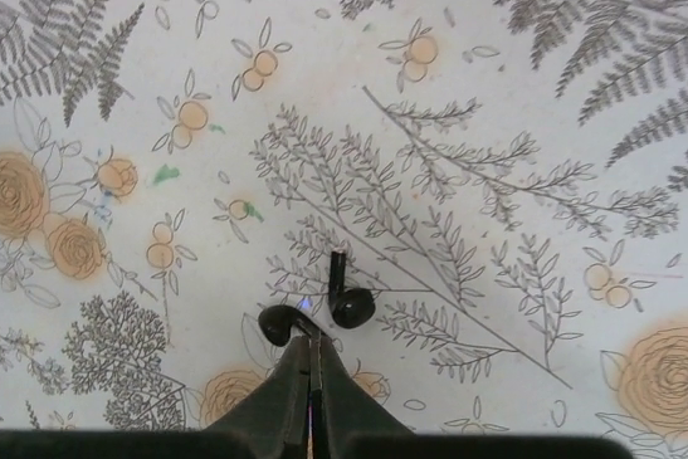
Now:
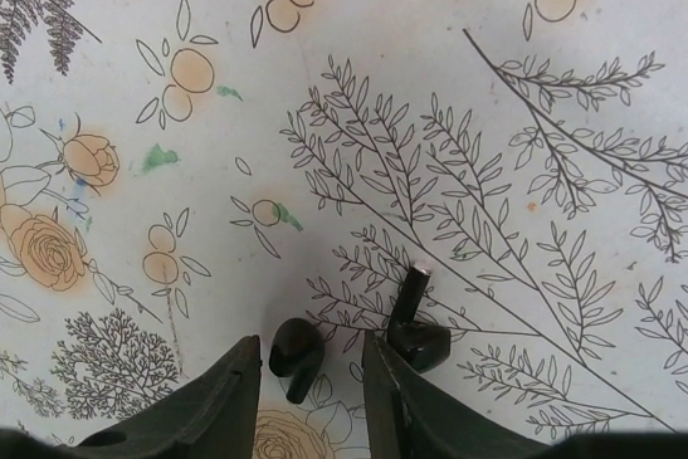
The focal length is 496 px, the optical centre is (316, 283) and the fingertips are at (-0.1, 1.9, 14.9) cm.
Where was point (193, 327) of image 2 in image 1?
[180, 302]
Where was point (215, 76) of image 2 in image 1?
[208, 118]
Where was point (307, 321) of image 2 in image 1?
[266, 292]
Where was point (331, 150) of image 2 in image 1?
[283, 164]
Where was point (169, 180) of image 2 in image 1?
[171, 189]
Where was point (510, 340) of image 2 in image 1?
[411, 296]
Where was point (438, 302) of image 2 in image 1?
[359, 269]
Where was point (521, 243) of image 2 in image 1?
[411, 222]
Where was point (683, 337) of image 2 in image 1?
[527, 285]
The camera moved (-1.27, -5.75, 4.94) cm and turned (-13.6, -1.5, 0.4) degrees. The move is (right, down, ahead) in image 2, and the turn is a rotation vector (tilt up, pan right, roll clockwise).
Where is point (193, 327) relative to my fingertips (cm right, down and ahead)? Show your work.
Same point in image 1: (180, 302)
Lens distortion: small
Corrected for the turn = (180, 302) rotated by (13.6, 1.5, -0.4) degrees = (191, 184)
Disparity in y = 184 − 327 = -143 px
Pixels from centre = 184 − 283 = -99 px
Depth = (focal length × move down − pixels from centre × move ahead) / disparity = (496 × (-5.75) − (-99) × 4.94) / (-143) = (-2852 − (-489.06)) / (-143) = -2362.94 / (-143) = 16.5 cm
Right of the camera = (x − centre x) × depth / focal length = (193 − 316) × 16.5 / 496 = -4.1 cm
Down from the camera = (y − centre y) × depth / focal length = (327 − 283) × 16.5 / 496 = 1.5 cm
Offset = (right, down, depth) − fingertips = (-4.1, 1.5, 16.5) − (-0.1, 1.9, 14.9) = (-4.0, -0.4, 1.6) cm
Is that point where the fingertips would close? maybe
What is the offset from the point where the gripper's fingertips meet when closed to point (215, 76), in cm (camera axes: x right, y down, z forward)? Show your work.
Same point in image 1: (208, 118)
Lens distortion: small
Corrected for the turn = (208, 118) rotated by (13.6, 1.5, -0.4) degrees = (208, -25)
Disparity in y = -25 − 76 = -101 px
Pixels from centre = -25 − 283 = -308 px
Depth = (focal length × move down − pixels from centre × move ahead) / disparity = (496 × (-5.75) − (-308) × 4.94) / (-101) = (-2852 − (-1521.52)) / (-101) = -1330.48 / (-101) = 13.2 cm
Right of the camera = (x − centre x) × depth / focal length = (215 − 316) × 13.2 / 496 = -2.7 cm
Down from the camera = (y − centre y) × depth / focal length = (76 − 283) × 13.2 / 496 = -5.5 cm
Offset = (right, down, depth) − fingertips = (-2.7, -5.5, 13.2) − (-0.1, 1.9, 14.9) = (-2.6, -7.4, -1.7) cm
Is that point where the fingertips would close? no
